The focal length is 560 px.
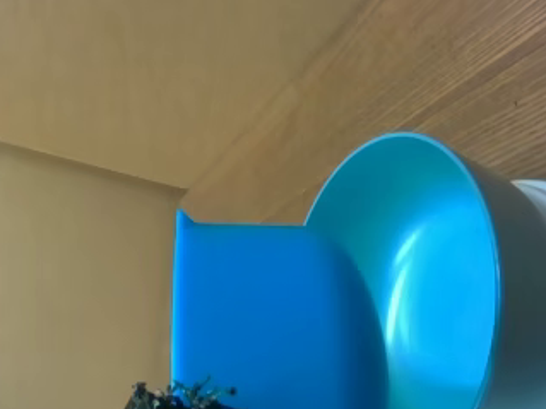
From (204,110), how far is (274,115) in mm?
114

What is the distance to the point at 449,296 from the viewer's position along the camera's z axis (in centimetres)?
31.6

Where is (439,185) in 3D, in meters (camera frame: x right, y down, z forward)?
(0.085, -0.010, 0.307)

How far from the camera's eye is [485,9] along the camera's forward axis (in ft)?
1.33

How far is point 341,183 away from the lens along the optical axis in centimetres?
32.7

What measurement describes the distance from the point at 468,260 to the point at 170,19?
428 millimetres

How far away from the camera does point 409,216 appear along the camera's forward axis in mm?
334

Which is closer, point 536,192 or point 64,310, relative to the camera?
point 536,192

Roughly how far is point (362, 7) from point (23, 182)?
64.3 centimetres

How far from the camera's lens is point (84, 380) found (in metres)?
0.92

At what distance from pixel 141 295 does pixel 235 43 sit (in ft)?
1.79

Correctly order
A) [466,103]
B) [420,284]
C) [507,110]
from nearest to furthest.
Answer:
[420,284], [507,110], [466,103]

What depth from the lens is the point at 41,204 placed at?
92.7 centimetres

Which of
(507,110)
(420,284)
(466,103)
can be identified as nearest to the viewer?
(420,284)

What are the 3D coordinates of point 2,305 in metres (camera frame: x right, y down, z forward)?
(-0.450, 0.168, 0.867)

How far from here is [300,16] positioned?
23.25 inches

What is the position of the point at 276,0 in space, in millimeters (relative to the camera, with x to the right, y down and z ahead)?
(2, -205, 570)

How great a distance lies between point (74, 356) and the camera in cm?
91.8

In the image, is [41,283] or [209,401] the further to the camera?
[41,283]

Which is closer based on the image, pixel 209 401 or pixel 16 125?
pixel 209 401

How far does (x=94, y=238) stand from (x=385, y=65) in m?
0.65

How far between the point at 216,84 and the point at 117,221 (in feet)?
1.33

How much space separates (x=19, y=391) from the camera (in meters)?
0.86
